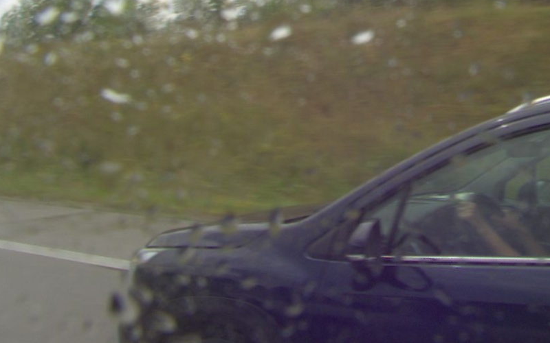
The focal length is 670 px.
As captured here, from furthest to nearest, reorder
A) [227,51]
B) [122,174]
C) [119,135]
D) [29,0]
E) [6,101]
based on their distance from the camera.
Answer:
[29,0] → [6,101] → [227,51] → [119,135] → [122,174]

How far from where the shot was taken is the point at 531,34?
1516 centimetres

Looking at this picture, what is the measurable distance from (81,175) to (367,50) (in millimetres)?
8035

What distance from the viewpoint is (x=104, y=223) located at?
1012 centimetres

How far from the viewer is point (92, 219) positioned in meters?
10.3

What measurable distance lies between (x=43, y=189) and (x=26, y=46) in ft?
55.6

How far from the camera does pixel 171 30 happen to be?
81.9 feet

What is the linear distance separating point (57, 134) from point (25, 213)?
10846 mm

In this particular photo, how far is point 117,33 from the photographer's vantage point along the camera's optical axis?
27045mm

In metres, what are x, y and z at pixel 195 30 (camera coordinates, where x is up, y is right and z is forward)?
(4.66, -2.68, 23.24)

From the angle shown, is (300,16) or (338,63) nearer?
(338,63)

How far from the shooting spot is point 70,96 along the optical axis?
78.8 ft

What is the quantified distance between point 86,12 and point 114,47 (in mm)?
6016

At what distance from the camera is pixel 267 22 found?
2089 cm

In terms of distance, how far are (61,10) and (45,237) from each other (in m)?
24.4

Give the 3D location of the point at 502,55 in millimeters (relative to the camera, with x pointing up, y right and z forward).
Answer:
(2599, 5293, 15078)

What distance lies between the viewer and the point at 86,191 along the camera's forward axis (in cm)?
1482

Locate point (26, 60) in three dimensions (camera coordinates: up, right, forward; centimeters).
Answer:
(441, -994, 2852)

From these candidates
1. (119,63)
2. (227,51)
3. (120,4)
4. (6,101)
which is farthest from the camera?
(120,4)

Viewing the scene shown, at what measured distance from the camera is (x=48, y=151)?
20449 mm

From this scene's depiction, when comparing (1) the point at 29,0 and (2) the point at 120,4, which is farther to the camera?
(1) the point at 29,0

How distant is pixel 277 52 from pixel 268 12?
5611 mm

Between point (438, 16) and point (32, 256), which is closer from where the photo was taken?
point (32, 256)
